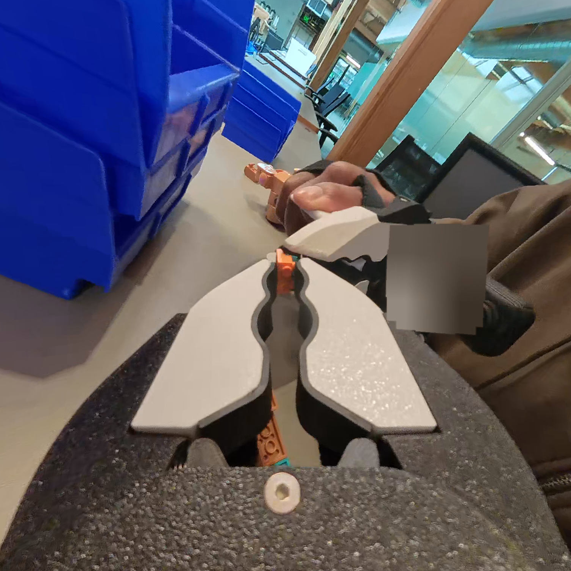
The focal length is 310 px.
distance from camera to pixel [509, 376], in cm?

about 26.0 cm

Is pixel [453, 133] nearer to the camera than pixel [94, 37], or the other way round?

pixel [94, 37]

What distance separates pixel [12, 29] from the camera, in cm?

about 9.5 cm

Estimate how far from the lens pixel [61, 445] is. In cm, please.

about 6.0 cm

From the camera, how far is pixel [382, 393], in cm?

about 7.0 cm

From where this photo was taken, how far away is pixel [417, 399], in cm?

about 6.9 cm

